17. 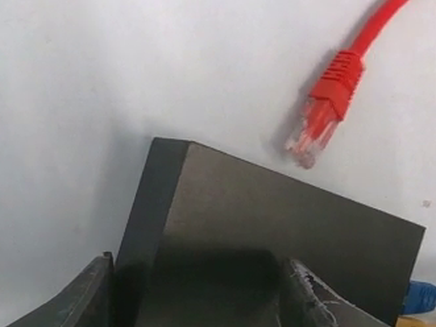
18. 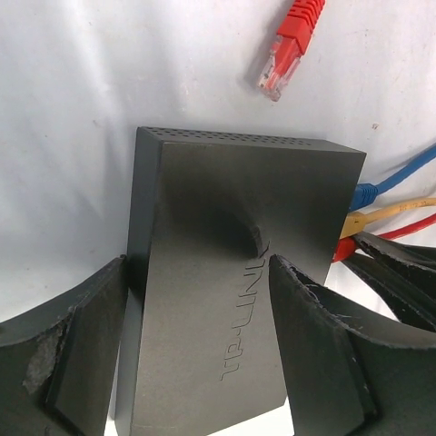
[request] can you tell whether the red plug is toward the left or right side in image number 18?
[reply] right
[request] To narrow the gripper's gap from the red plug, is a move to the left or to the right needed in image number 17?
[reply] right
